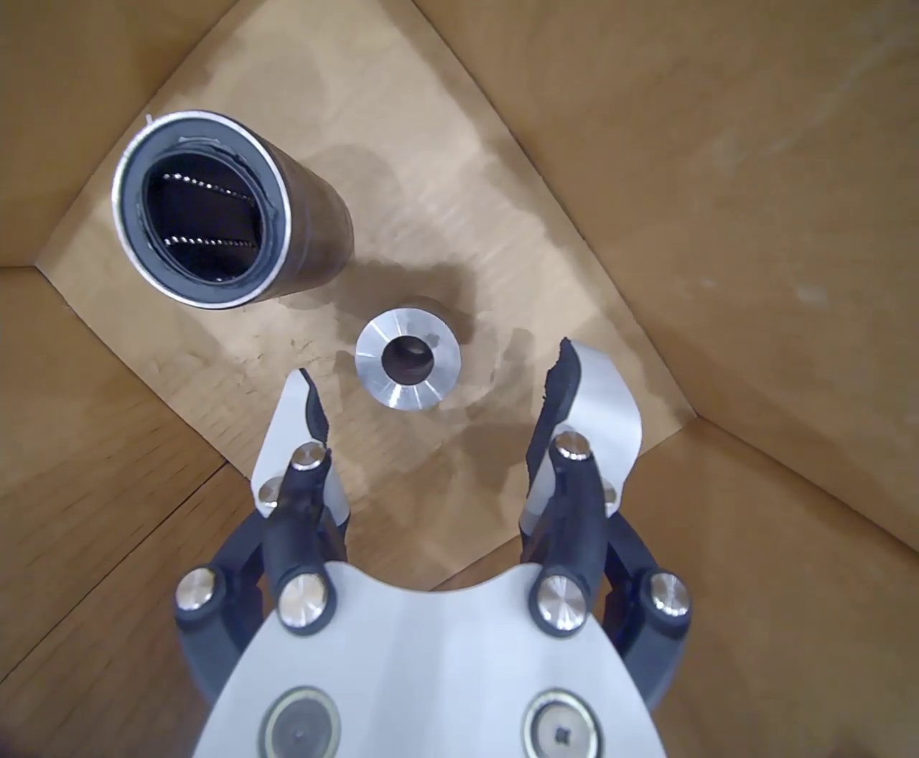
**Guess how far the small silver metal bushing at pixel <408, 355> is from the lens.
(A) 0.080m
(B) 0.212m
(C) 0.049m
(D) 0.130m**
D

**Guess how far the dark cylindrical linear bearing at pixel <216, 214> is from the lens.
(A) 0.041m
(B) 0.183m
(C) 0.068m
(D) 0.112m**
D

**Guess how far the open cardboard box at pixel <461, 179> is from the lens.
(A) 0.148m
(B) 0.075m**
A

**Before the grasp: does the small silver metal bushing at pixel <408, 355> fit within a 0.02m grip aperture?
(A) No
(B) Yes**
A

